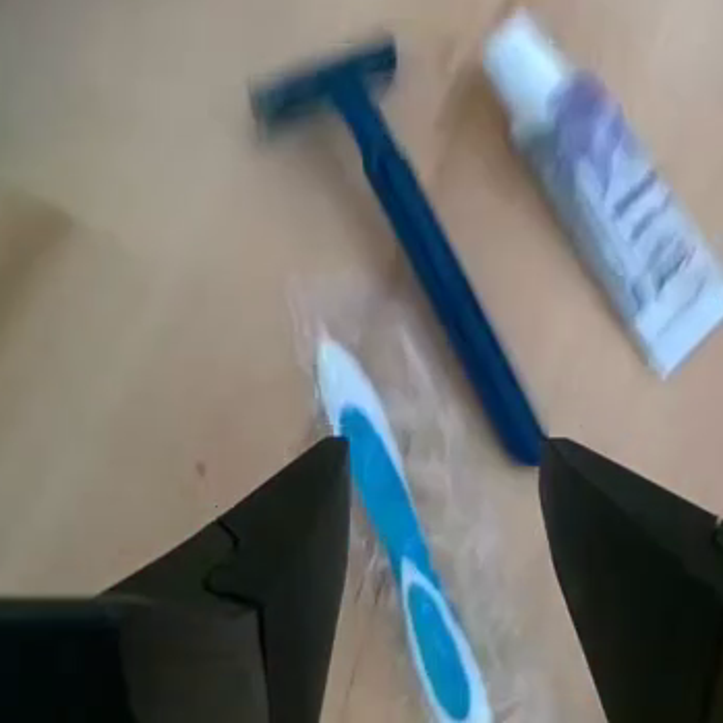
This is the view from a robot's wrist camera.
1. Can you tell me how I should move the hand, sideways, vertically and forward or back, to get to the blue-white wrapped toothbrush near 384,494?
Approximately 0.011 m left, 0.032 m down and 0.046 m forward.
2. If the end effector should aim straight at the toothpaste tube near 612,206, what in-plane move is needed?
Needs 0.048 m right and 0.032 m up to point at the toothpaste tube near 612,206.
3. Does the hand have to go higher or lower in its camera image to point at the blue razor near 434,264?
Shift up.
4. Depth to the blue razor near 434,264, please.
Estimated at 0.169 m.
